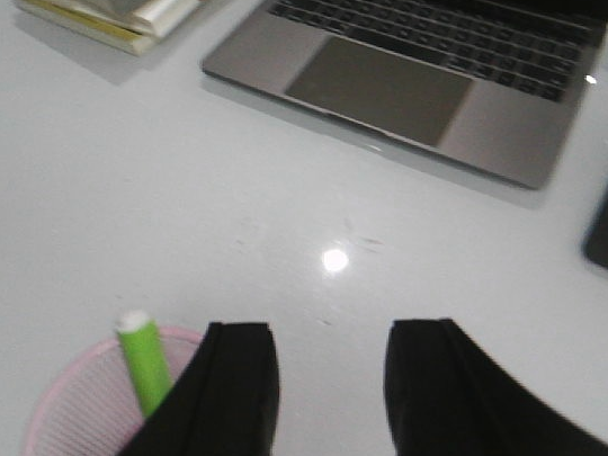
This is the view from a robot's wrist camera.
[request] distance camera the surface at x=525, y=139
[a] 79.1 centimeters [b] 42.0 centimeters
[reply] b
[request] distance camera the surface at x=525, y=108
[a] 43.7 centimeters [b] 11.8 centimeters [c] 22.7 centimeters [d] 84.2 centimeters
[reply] a
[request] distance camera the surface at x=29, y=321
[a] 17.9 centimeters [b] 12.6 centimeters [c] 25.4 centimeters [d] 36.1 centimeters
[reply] d
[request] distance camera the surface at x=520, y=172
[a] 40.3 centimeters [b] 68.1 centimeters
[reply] a
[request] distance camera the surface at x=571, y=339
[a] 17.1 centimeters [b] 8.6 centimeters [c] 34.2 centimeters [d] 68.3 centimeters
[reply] c
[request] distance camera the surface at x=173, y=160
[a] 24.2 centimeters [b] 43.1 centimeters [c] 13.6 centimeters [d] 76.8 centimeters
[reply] b
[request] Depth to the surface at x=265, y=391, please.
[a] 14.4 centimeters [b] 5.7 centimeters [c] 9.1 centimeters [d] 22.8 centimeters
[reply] c
